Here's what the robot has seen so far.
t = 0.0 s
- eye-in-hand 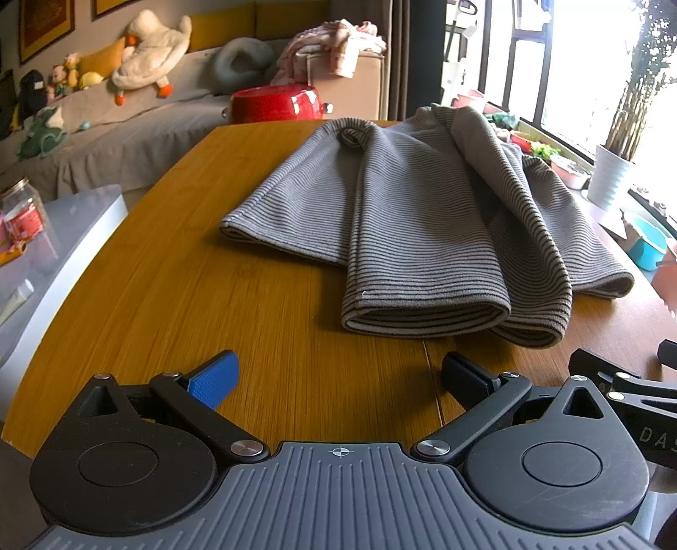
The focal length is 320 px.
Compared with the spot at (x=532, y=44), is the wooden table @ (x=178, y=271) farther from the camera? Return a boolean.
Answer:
False
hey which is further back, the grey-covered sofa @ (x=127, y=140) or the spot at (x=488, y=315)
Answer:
The grey-covered sofa @ (x=127, y=140)
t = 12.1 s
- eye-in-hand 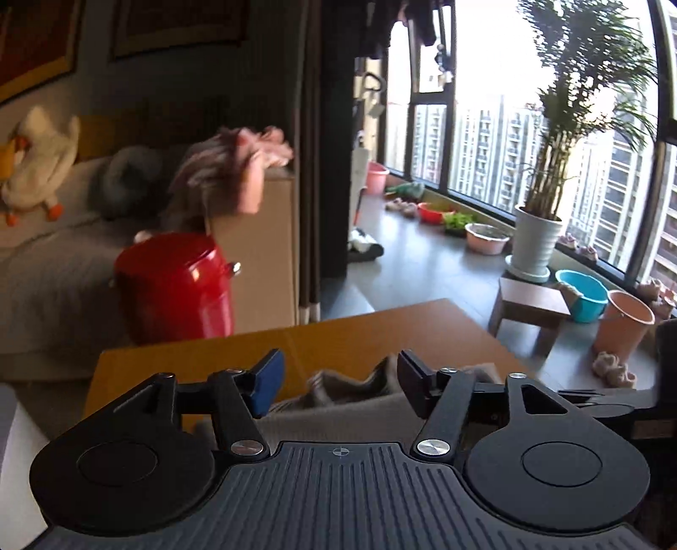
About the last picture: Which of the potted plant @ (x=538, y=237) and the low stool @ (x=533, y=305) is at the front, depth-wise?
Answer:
The low stool
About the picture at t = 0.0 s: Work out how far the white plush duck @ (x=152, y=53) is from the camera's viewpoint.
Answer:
114 centimetres
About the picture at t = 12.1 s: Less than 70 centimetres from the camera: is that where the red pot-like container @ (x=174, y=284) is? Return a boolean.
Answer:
True
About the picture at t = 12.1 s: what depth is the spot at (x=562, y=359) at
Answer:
112 centimetres
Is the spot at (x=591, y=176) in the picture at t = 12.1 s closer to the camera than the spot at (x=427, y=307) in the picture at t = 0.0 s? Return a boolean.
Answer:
False
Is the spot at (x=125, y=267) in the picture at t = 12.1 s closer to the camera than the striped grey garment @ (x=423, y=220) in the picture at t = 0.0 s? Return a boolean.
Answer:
False
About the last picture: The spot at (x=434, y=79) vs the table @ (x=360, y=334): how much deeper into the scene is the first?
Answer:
222 centimetres
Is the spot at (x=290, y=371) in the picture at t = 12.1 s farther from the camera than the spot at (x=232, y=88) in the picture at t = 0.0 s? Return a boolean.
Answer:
False
